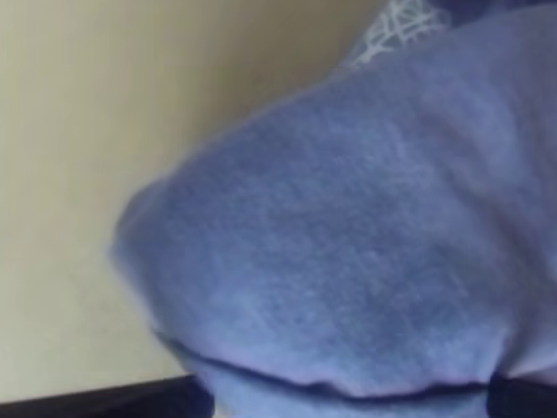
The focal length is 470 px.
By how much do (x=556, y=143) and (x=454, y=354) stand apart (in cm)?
6.0

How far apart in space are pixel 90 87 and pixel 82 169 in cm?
2.6

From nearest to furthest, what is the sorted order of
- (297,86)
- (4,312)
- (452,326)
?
(452,326)
(4,312)
(297,86)

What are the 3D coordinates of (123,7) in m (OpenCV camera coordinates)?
(-0.052, -0.067, 0.139)

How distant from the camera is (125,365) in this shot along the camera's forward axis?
0.126 m

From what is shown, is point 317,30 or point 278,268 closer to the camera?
point 278,268

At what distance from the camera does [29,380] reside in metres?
0.120

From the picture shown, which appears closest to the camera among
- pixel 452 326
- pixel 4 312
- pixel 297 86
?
pixel 452 326

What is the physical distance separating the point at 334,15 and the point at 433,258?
0.097 m

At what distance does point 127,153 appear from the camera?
0.134 meters

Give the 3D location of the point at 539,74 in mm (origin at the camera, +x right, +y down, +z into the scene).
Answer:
(66, -37, 105)

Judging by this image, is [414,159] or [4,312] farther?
[4,312]

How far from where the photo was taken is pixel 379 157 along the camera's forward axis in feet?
0.308

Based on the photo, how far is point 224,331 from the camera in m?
0.095

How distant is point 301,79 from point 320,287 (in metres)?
0.078

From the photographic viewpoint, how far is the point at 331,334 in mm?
91

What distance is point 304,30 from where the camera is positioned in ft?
0.486

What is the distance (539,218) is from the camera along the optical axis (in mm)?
101

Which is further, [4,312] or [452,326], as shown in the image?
[4,312]

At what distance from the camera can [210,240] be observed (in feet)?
0.309

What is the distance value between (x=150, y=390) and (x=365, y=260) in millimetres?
49

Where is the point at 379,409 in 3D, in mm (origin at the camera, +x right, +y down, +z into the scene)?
(21, 43, 92)

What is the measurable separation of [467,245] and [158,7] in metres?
0.119
